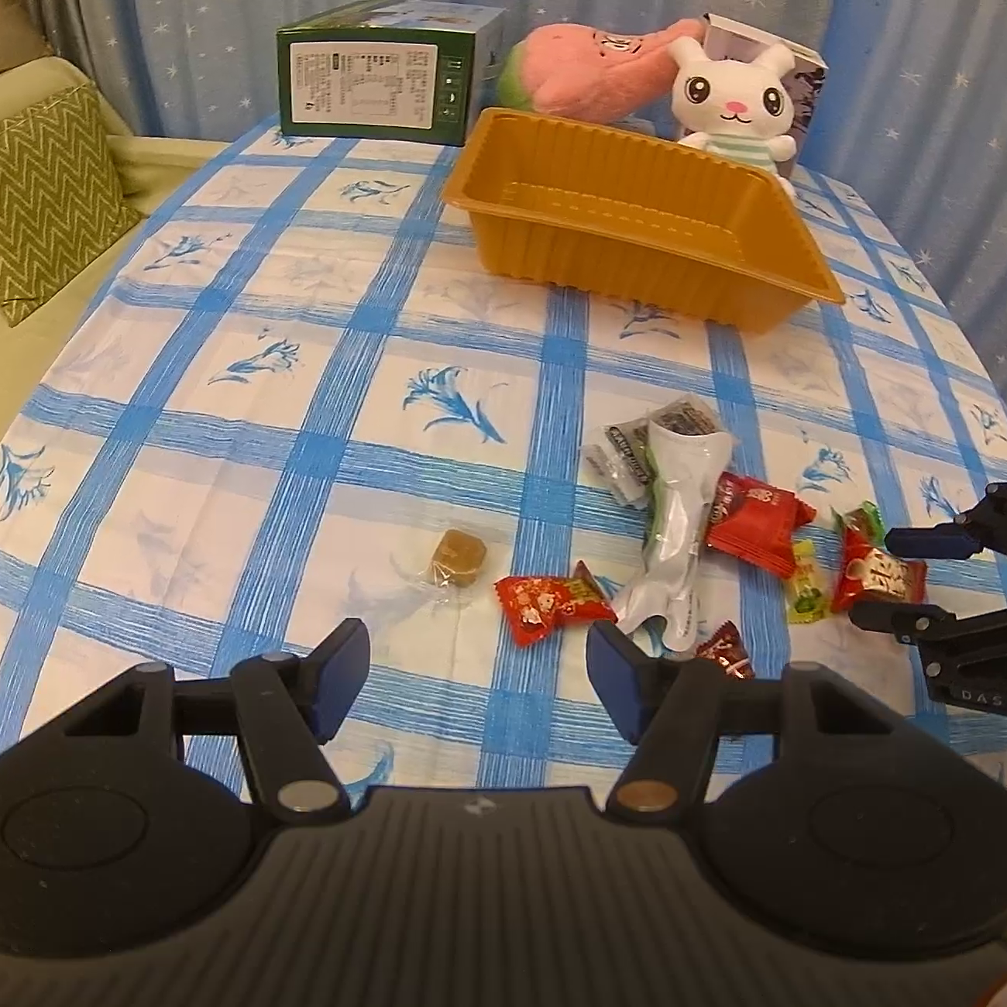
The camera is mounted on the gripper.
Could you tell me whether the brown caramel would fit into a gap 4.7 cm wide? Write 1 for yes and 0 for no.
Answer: 1
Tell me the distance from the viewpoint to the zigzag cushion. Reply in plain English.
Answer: In camera coordinates, the zigzag cushion has a depth of 71.0 cm.
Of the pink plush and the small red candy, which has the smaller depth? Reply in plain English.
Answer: For the pink plush versus the small red candy, closer to the camera is the small red candy.
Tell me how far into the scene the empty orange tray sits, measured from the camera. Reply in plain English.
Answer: The range from the camera to the empty orange tray is 33.2 cm.
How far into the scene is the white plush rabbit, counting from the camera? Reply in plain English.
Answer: From where the picture was taken, the white plush rabbit is about 41.4 cm away.
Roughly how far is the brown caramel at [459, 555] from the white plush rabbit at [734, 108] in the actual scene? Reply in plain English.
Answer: A string stretched from the brown caramel to the white plush rabbit would measure 48.5 cm.
